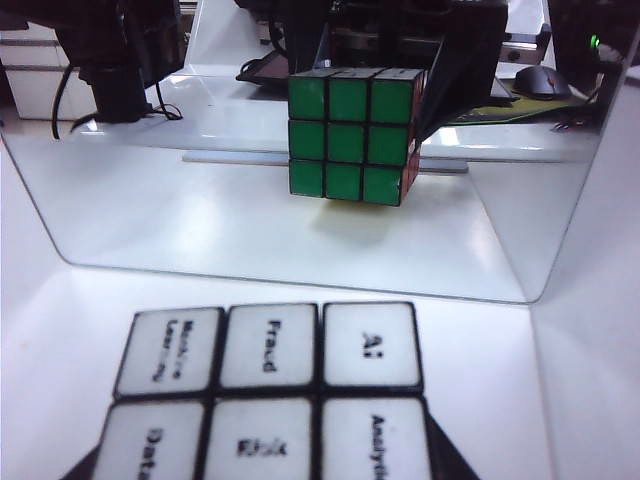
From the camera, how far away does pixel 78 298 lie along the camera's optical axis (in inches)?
7.61

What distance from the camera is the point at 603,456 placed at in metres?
0.138

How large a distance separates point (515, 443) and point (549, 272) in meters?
0.074

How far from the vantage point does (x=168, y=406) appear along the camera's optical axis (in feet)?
0.269

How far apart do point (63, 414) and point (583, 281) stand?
0.201m

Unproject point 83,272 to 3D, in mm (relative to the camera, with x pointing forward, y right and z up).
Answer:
(203, -108, -15)

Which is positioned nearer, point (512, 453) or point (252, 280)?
point (512, 453)

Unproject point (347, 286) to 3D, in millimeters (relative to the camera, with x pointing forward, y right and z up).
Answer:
(193, 9, -20)

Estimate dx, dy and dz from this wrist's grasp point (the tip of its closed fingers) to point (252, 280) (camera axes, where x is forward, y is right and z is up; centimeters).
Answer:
(9.8, -2.2, 1.9)

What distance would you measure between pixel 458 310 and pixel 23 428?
16.0cm

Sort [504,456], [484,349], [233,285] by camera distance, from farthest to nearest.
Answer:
[233,285], [484,349], [504,456]

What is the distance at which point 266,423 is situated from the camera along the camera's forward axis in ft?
0.257

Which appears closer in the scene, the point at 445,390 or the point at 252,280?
the point at 445,390

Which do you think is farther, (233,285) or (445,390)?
(233,285)

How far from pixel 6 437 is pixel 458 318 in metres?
0.164

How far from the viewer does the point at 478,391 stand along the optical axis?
154 mm

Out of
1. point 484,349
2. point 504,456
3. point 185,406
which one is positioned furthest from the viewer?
point 484,349

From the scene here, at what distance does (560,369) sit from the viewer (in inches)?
6.23

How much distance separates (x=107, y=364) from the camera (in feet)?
0.558

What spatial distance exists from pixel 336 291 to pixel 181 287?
0.066 meters

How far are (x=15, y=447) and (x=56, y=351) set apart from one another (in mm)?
36

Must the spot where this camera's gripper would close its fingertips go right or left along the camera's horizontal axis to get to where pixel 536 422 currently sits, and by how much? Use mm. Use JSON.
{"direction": "right", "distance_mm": 76}

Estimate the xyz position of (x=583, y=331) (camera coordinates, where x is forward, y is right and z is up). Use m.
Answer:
(0.168, 0.095, -0.034)

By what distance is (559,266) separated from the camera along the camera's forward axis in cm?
19.0

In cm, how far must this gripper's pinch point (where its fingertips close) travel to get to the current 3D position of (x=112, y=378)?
9.9

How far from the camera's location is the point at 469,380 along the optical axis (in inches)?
6.18
